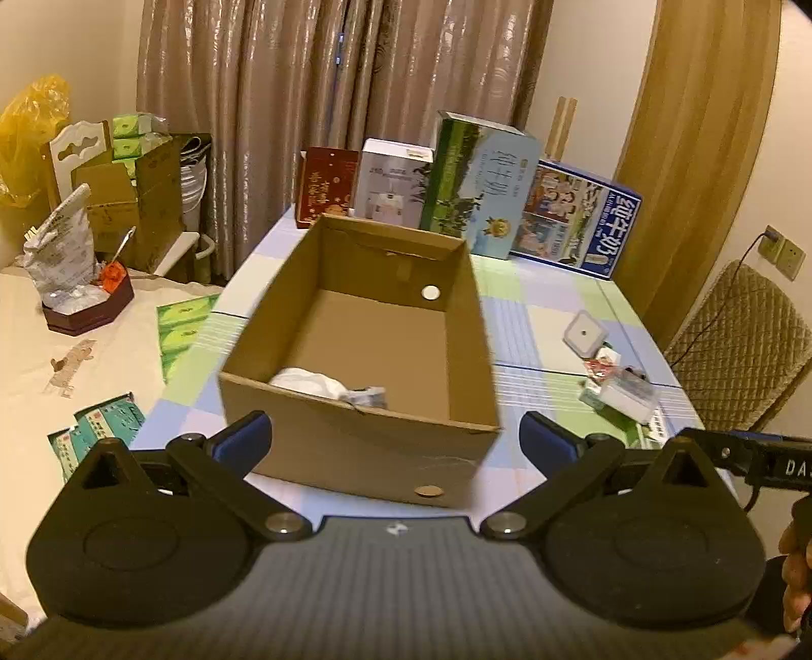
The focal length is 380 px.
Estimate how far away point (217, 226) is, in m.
1.68
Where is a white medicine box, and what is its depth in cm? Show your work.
Position in the image: (393, 170)
Edge pixels: (358, 175), (426, 189)
Apparent size = sqrt((426 - 358)^2 + (189 - 175)^2) = 69 px
Actual size ≈ 13.6 cm
Distance from the camera = focal length * actual size / apparent size = 380 * 13.6 / 69 = 74.9 cm
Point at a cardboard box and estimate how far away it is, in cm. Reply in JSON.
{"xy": [345, 310], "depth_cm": 56.5}
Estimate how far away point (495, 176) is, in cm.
68.9
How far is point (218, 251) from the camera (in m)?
1.75
